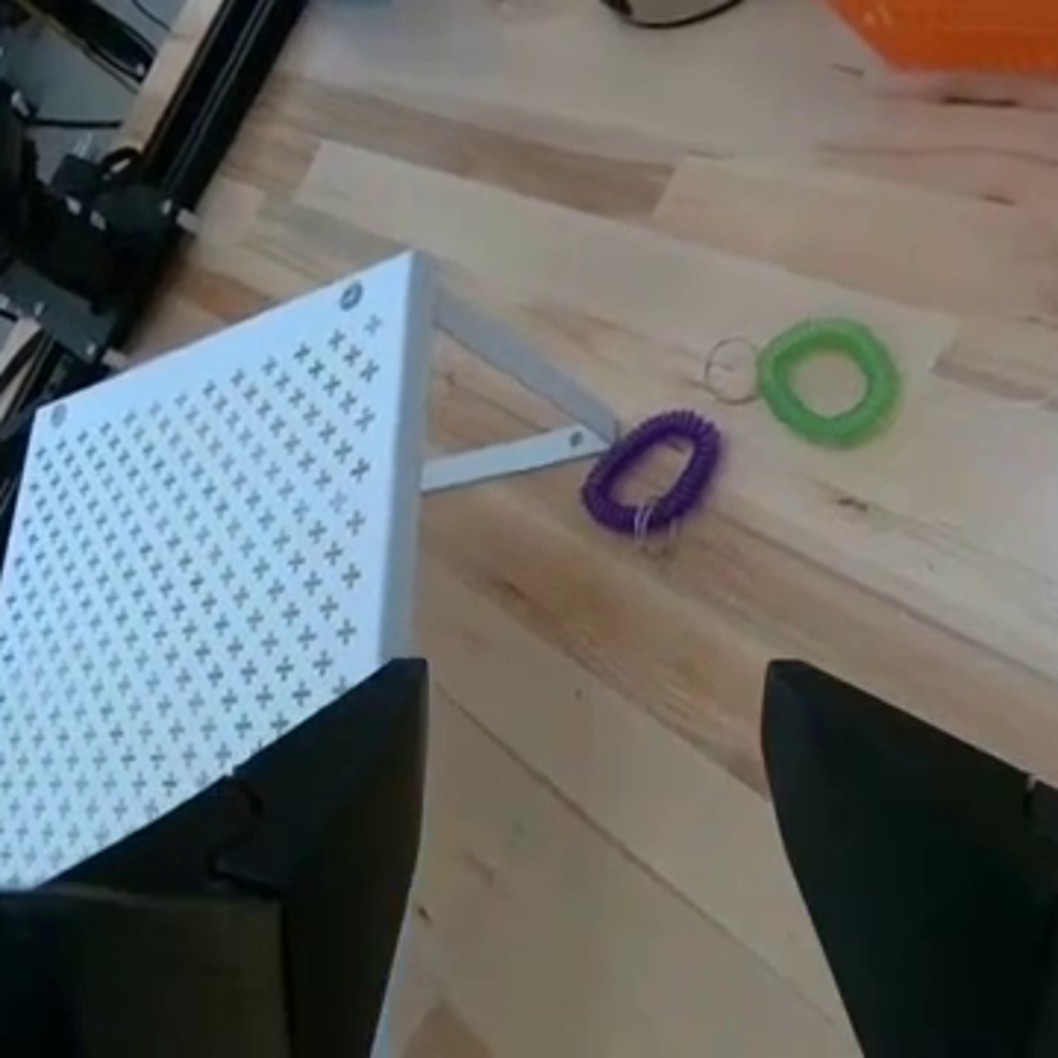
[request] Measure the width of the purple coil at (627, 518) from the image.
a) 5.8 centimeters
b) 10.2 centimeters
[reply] a) 5.8 centimeters
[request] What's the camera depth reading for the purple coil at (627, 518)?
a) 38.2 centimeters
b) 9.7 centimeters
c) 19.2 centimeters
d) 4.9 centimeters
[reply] a) 38.2 centimeters
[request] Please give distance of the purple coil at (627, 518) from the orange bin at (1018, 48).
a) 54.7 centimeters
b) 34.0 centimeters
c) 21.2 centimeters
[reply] c) 21.2 centimeters
